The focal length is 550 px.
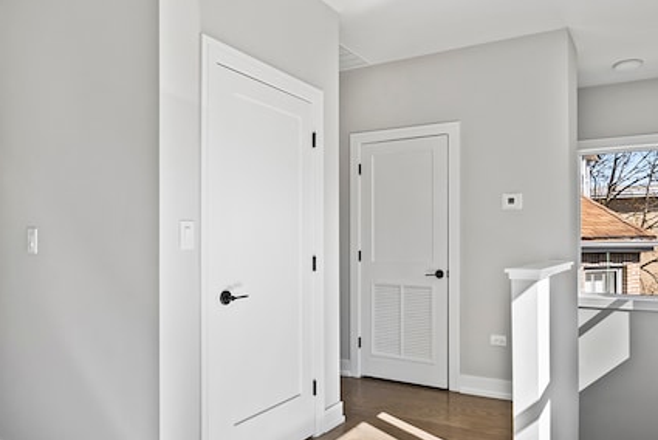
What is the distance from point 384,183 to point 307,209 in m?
1.41

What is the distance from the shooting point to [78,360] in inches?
100

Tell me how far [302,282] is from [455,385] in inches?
68.0

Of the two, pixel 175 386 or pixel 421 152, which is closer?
pixel 175 386

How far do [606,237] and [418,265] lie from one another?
84.8 inches

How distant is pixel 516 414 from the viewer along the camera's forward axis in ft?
8.63

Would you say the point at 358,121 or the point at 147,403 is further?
the point at 358,121

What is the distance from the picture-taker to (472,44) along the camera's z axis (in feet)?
13.4

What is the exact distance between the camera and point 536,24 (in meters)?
3.70

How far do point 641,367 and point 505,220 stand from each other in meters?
2.20

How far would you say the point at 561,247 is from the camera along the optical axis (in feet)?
12.2

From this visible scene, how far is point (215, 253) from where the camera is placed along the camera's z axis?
254cm

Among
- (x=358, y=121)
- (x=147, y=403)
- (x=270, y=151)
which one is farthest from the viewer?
(x=358, y=121)

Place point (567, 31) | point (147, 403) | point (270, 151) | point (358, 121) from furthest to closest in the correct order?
1. point (358, 121)
2. point (567, 31)
3. point (270, 151)
4. point (147, 403)

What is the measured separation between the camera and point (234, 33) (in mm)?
2703

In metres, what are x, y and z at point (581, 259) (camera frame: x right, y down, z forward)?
(2.49, 0.39, 5.24)

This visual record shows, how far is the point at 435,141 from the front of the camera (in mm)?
4256

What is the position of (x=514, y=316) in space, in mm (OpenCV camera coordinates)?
(903, 469, 2593)

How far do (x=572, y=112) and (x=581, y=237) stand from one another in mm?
1861

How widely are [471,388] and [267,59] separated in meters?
2.76

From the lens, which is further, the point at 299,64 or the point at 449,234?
the point at 449,234

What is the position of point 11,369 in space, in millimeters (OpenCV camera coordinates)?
(-1603, 760, 2861)

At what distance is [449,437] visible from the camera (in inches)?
124
